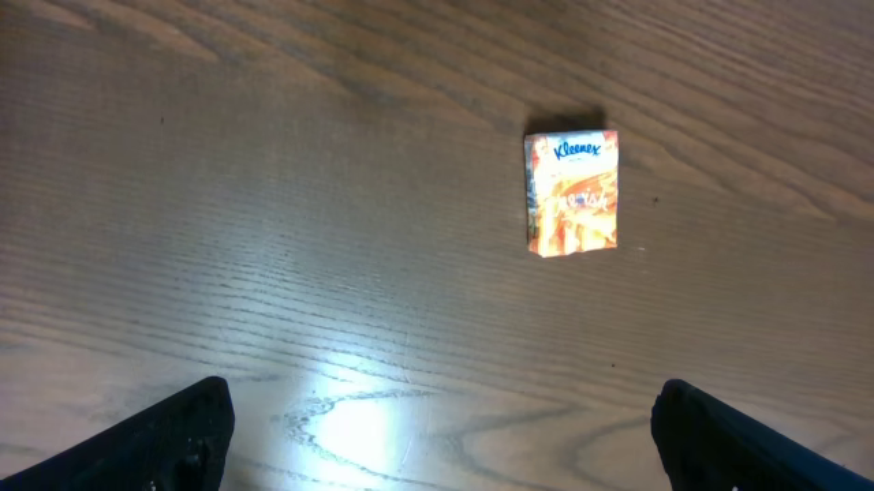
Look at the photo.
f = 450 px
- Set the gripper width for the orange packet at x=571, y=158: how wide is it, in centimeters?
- Around 5.6 centimeters, I'd say.
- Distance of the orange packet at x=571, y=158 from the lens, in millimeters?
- Looks like 261 millimeters.
